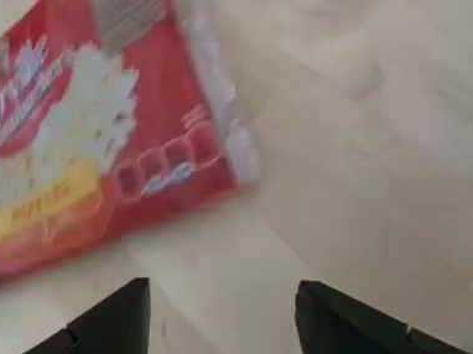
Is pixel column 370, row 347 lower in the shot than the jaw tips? yes
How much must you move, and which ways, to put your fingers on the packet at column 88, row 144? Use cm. left by 4.8, up by 3.0, forward by 6.3
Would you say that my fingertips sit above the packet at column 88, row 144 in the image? no
